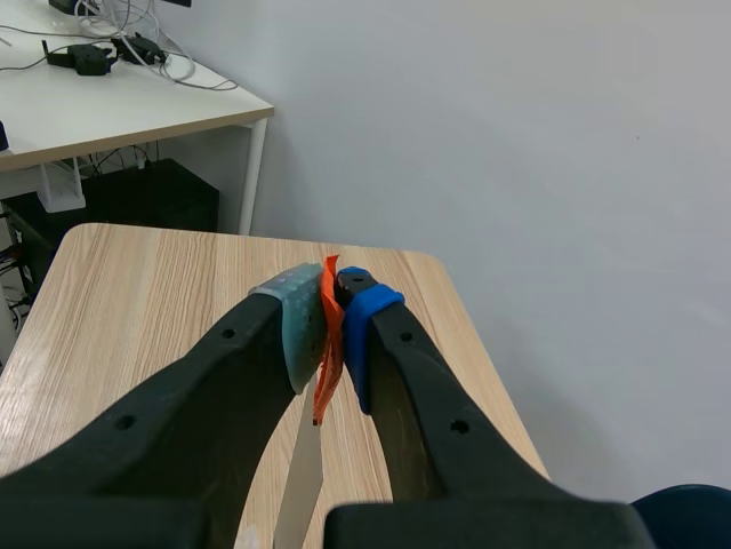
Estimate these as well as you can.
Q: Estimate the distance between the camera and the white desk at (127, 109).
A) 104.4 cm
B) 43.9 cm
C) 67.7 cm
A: A
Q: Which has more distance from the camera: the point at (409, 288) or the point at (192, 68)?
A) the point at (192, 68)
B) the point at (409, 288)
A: A
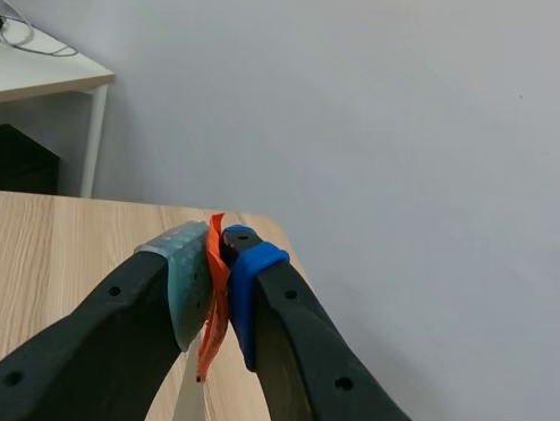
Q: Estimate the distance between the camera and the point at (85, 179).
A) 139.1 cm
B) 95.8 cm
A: A
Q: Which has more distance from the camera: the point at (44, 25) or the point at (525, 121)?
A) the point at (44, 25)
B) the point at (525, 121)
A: A
